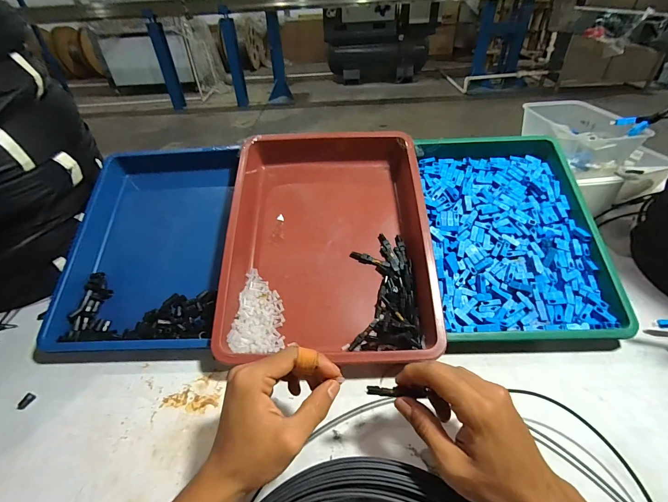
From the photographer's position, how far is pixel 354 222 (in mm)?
496

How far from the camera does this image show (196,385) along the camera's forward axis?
1.230 ft

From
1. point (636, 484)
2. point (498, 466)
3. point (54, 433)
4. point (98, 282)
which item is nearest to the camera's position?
point (498, 466)

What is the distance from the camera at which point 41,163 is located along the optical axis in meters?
0.424

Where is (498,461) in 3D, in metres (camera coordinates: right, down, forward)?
(0.115, 0.147, 0.227)

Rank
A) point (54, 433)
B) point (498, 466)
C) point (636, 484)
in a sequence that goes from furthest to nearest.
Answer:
point (54, 433) → point (636, 484) → point (498, 466)

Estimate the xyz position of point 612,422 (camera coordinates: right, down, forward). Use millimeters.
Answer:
(281, 173, 329)

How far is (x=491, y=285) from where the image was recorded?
43.5 centimetres

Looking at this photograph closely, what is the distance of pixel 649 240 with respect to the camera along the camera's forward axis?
477 mm

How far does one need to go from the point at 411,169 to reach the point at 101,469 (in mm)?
499

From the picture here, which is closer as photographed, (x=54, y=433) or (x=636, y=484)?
(x=636, y=484)

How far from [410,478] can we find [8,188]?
1.805ft

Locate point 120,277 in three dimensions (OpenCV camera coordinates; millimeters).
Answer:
(-311, 39, 470)

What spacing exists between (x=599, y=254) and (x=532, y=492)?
0.327 metres

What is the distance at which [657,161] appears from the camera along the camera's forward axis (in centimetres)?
60.3

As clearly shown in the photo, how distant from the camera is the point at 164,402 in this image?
0.363 meters

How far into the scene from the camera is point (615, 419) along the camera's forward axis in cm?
33.0

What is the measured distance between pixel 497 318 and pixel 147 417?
42.4 cm

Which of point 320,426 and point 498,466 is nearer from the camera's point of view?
point 498,466

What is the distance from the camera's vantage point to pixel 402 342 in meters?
0.385

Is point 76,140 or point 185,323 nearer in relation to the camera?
point 185,323

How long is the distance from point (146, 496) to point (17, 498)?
117 millimetres

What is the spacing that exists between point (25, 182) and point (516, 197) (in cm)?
67.0
